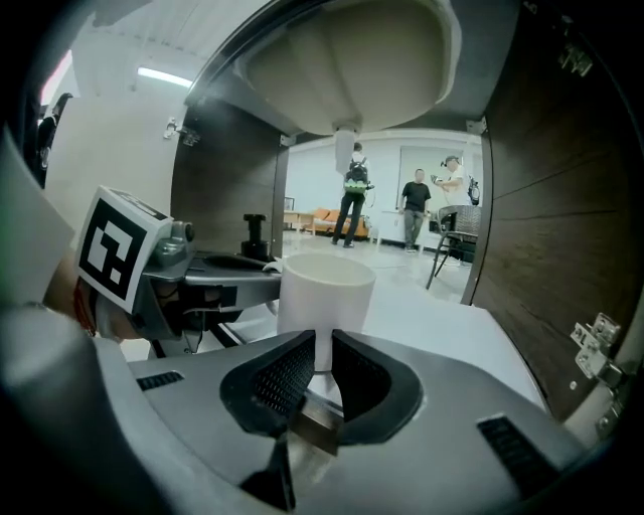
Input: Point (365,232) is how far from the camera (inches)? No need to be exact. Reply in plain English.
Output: The camera sees point (365,232) at a depth of 135in.
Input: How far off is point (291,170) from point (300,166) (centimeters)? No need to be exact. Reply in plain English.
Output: The Euclidean distance from point (300,166) to point (291,170) measures 35cm.
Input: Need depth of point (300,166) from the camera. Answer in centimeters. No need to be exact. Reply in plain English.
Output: The distance from the camera to point (300,166) is 432cm.
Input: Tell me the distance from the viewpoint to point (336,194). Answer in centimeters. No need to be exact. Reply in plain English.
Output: Measured from the camera, point (336,194) is 400cm away.
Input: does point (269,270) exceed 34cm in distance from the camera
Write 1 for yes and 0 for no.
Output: 0
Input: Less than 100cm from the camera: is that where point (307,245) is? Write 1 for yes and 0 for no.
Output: 0
